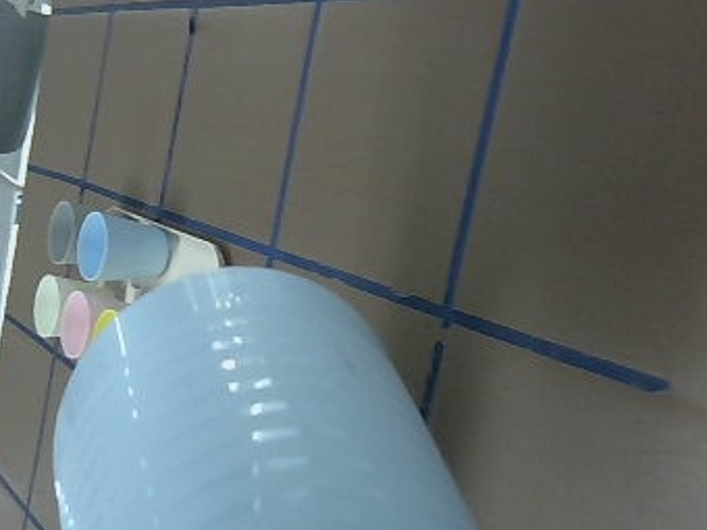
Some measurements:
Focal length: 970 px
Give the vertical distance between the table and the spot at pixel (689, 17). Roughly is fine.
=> 0cm
